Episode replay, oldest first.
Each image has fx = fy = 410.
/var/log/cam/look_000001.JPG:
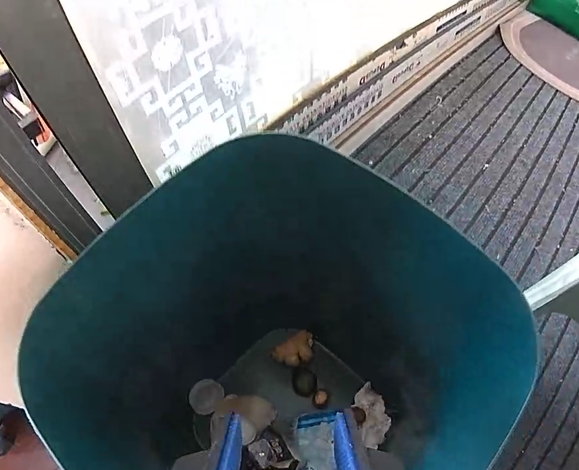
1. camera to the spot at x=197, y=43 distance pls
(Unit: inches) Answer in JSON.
{"value_in": 11.9}
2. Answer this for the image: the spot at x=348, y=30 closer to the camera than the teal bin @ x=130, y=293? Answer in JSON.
{"value": false}
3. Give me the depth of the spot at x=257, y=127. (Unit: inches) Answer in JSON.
{"value_in": 17.2}
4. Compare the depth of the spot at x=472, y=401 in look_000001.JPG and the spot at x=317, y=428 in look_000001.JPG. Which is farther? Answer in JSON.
{"value": "spot at x=317, y=428 in look_000001.JPG"}
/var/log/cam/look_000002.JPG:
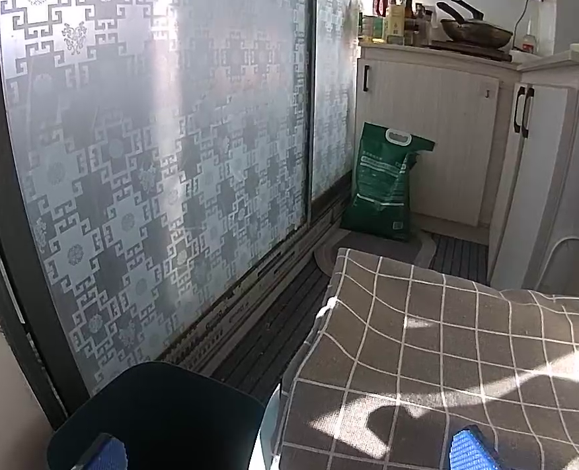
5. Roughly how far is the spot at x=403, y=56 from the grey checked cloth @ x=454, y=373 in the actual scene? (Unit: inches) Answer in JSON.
{"value_in": 54.1}
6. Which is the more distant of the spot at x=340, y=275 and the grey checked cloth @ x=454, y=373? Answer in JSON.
{"value": "spot at x=340, y=275"}
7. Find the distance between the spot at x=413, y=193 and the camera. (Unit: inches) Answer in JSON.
{"value_in": 61.0}
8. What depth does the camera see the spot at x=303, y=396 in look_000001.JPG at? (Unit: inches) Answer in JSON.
{"value_in": 16.2}
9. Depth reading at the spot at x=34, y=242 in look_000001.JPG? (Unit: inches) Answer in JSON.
{"value_in": 9.1}
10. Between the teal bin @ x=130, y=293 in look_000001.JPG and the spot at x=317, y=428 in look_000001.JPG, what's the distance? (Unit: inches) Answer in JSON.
{"value_in": 9.9}
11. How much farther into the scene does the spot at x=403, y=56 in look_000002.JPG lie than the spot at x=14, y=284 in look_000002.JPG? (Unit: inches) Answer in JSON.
{"value_in": 37.8}
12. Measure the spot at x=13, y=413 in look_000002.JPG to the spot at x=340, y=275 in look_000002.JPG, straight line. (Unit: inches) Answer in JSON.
{"value_in": 16.2}
